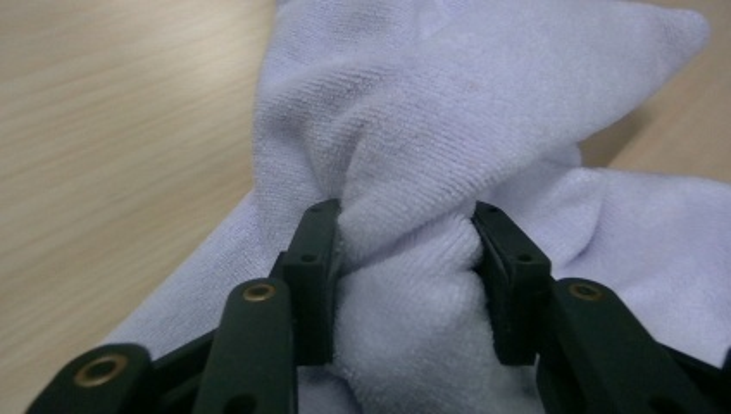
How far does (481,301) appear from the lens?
8.3 centimetres

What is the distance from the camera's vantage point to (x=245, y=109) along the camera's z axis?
0.162 metres

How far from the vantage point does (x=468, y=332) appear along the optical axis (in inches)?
3.13

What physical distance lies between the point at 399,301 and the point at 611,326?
0.127 ft

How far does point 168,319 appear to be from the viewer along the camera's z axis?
9.3 cm

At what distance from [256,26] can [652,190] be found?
194 millimetres

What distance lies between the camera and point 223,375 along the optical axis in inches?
2.03

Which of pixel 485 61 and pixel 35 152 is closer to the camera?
pixel 485 61

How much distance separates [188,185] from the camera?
0.464 feet

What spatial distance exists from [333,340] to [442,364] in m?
0.024

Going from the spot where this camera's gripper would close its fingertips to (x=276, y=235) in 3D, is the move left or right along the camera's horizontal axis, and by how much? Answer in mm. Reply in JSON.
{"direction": "left", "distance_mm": 35}

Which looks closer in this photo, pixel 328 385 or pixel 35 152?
pixel 328 385

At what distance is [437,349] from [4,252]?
0.142 m

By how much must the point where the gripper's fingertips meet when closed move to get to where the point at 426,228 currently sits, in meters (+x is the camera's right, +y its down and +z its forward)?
(0.005, -0.003, -0.026)

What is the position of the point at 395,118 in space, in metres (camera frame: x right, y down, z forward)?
(0.007, -0.021, 0.087)

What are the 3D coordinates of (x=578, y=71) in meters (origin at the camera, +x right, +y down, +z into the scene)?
(0.062, -0.039, 0.108)

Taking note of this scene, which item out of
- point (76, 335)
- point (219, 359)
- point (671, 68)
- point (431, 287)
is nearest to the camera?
point (219, 359)

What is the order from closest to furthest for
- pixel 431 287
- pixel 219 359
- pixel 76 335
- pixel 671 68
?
1. pixel 219 359
2. pixel 431 287
3. pixel 76 335
4. pixel 671 68

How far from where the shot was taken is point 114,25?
0.182 meters

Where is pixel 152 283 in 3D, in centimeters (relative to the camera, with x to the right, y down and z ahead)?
(-7.0, 2.5, 12.2)

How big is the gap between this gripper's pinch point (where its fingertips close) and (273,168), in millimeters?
42

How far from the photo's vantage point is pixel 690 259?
0.126 m

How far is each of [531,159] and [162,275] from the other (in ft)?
0.387

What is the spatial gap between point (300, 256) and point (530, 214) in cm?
8.0

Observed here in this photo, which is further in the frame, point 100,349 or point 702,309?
point 702,309

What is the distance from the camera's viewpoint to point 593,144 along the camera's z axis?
170 millimetres

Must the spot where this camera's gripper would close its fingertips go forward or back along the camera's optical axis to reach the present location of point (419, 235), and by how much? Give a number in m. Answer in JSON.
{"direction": "back", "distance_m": 0.026}
